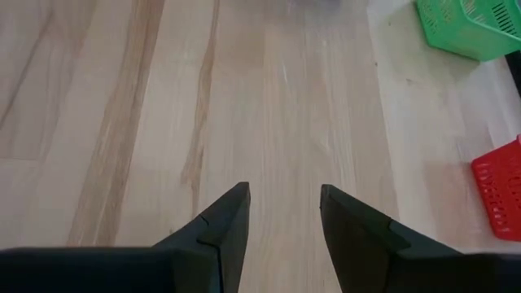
fingertips to the green basket at pixel (470, 27) under 180 millimetres? Write 1 for yes and 0 for no.
0
fingertips to the red basket at pixel (496, 167) under 700 millimetres? Write 1 for yes and 0 for no.
1
